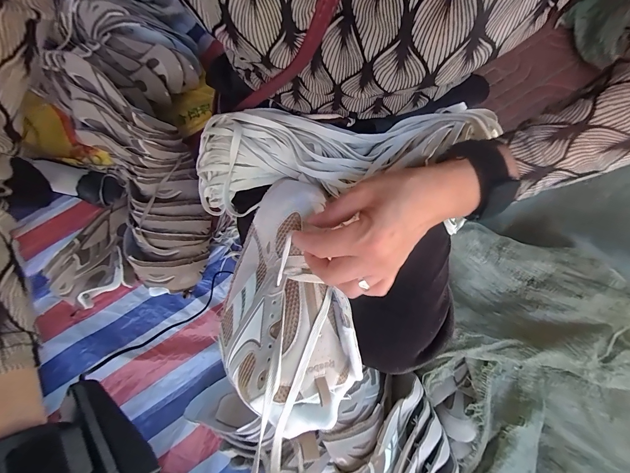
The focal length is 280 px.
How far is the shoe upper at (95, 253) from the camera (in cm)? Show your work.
Edge pixels: (43, 273), (126, 229)
Real span ≈ 22.7 cm
Span in the image = √((126 - 43)² + (273 - 229)²) = 94 px
Distance = focal length · real span / span in the image = 280 · 22.7 / 94 = 67.6 cm
